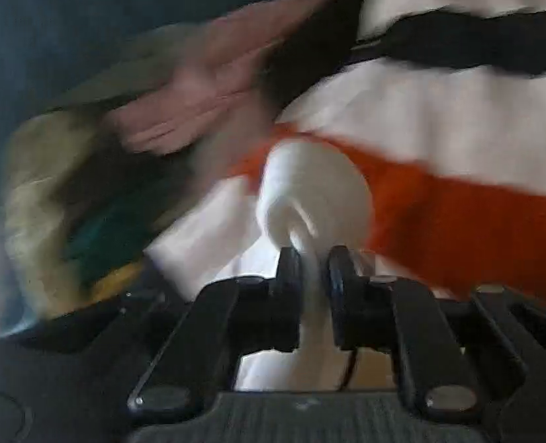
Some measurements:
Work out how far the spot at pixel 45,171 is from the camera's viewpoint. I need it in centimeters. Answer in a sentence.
The spot at pixel 45,171 is at a depth of 122.0 centimeters.
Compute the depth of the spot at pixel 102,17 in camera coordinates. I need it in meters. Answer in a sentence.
The camera sees the spot at pixel 102,17 at a depth of 1.449 meters.
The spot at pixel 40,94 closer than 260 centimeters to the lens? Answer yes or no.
yes
